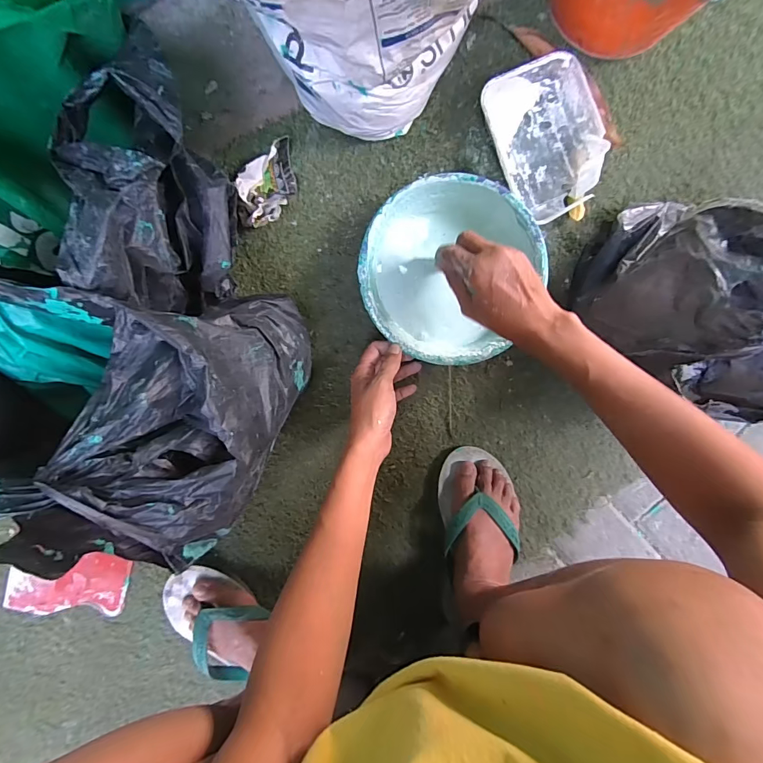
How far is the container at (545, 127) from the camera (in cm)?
46.6
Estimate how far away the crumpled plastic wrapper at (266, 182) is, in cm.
45.3
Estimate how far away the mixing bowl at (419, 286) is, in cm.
46.6
